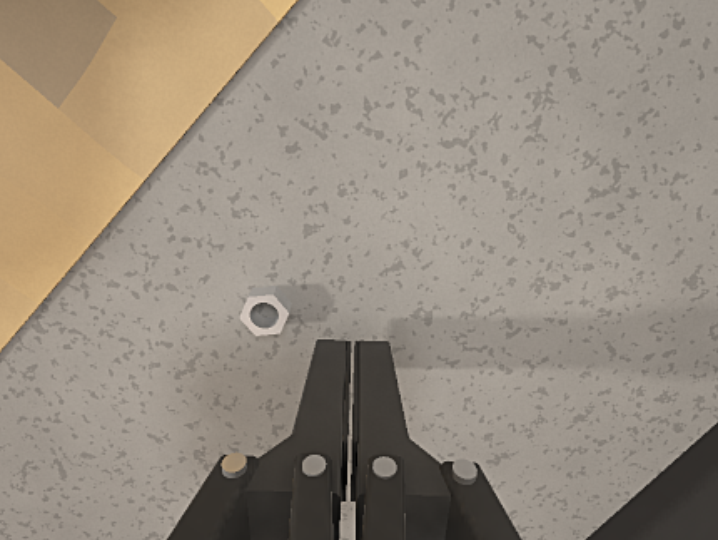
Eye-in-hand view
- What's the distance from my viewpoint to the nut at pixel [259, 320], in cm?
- I'd say 13.4 cm.
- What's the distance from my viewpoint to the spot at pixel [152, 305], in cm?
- I'd say 13.5 cm.
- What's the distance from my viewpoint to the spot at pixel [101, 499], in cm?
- I'd say 16.3 cm.
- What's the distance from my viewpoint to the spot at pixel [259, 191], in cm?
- I'd say 12.3 cm.
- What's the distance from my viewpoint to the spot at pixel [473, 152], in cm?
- I'd say 12.0 cm.
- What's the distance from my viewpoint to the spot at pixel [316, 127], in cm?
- I'd say 11.6 cm.
